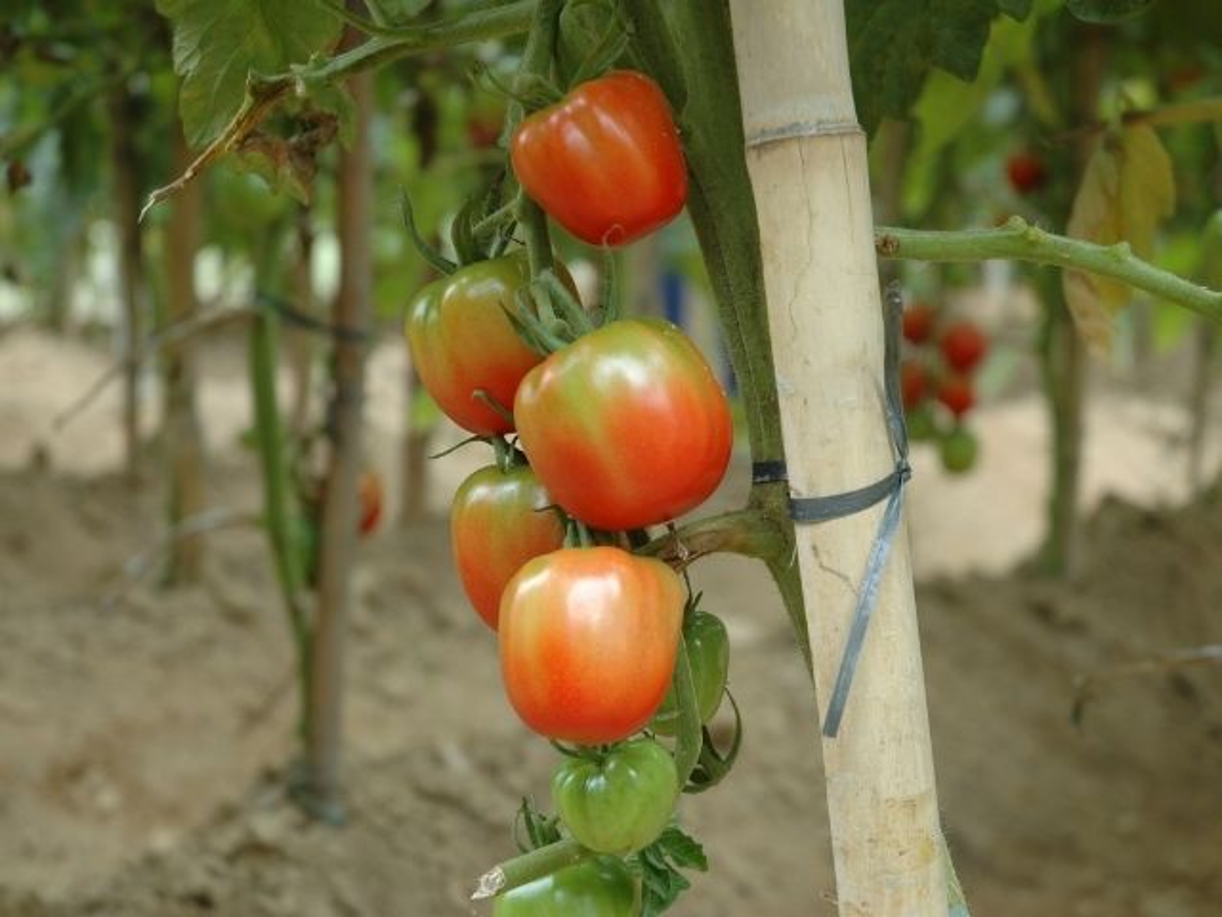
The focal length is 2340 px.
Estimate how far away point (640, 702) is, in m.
0.69
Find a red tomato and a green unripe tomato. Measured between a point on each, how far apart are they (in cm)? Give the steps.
Red tomato: pixel (625, 425), depth ≈ 68.4 cm
Green unripe tomato: pixel (617, 797), depth ≈ 69.0 cm
Difference in the image plane ≈ 11.0 cm
Depth difference = 69.0 - 68.4 = 0.6 cm
Distance = √(difference in the image plane² + depth difference²) = √(11.0² + 0.6²) = 11.0 cm
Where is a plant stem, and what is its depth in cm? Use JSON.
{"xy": [275, 478], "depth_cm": 148.0}
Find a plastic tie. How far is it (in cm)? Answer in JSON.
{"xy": [860, 505], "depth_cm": 70.4}
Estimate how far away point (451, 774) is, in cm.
162.5
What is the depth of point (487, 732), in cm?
173.7
